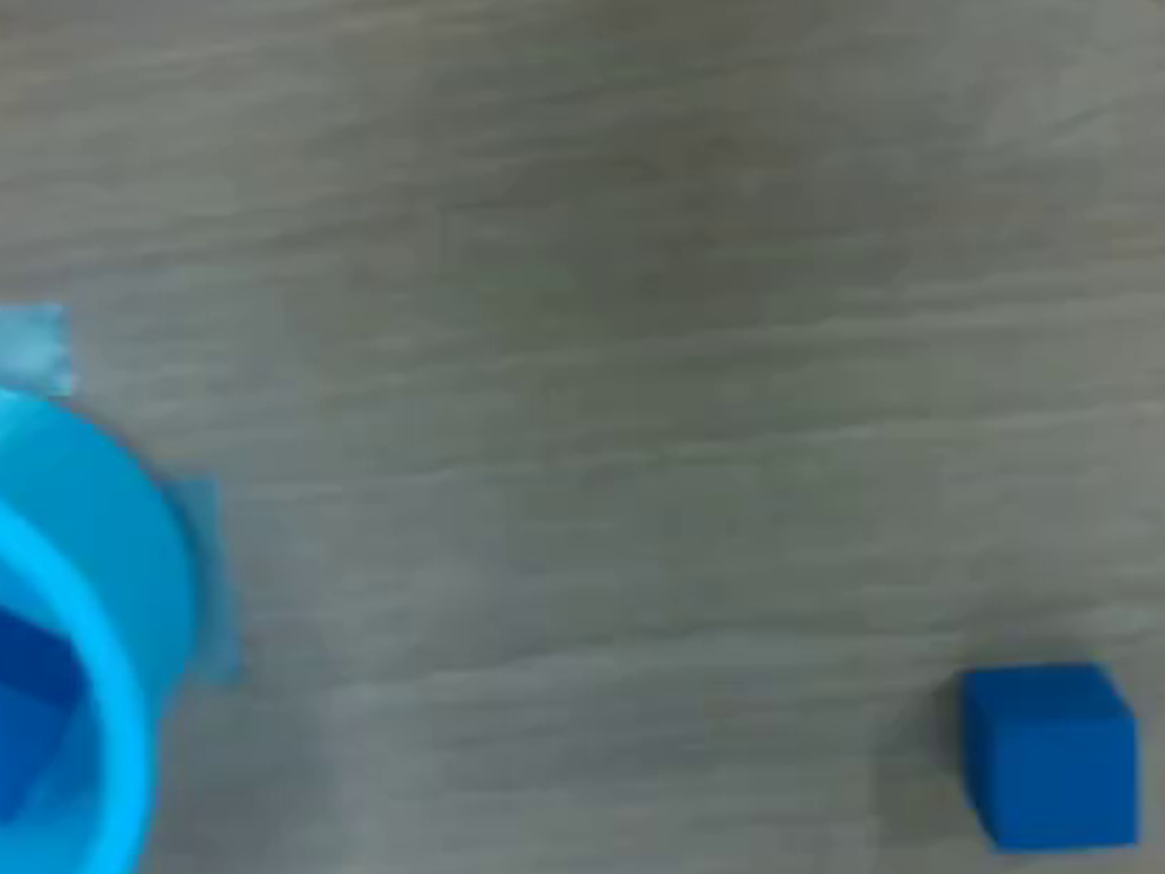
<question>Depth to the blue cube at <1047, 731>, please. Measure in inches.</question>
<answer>12.1</answer>
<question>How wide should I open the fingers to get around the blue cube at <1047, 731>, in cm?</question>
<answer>3.0</answer>
